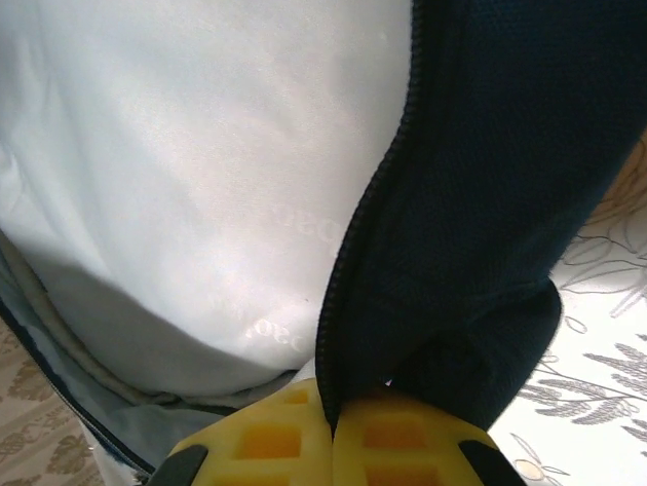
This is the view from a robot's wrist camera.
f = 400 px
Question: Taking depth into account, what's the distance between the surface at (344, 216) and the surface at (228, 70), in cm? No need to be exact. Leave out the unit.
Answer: 6

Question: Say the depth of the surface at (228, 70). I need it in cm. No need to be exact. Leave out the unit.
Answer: 13

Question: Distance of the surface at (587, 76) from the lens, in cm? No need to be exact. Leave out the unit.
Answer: 6

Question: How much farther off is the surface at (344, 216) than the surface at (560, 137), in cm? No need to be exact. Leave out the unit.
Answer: 6

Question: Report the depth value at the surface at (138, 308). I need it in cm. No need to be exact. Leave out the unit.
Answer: 19

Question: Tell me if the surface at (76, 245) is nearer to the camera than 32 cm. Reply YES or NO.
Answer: YES

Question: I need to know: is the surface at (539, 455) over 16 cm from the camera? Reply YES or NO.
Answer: NO

